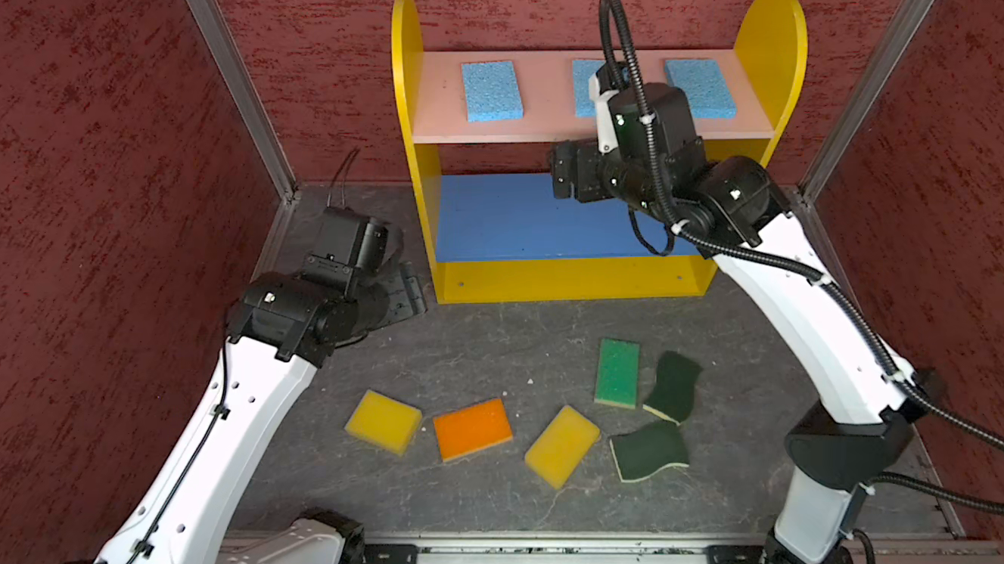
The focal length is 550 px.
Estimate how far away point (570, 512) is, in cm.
81.2
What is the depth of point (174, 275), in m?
0.888
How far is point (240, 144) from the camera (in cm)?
109.1
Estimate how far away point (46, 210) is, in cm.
64.5
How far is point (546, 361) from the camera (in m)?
0.972
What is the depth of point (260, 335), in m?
0.448
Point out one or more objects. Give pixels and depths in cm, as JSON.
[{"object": "orange sponge", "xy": [461, 432], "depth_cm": 87.5}, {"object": "yellow sponge", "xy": [557, 455], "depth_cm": 85.5}, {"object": "green yellow scrub sponge", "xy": [617, 372], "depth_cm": 93.7}]
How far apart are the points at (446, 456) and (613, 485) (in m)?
0.261
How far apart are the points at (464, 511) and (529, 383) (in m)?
0.225
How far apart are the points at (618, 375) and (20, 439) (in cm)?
79.4
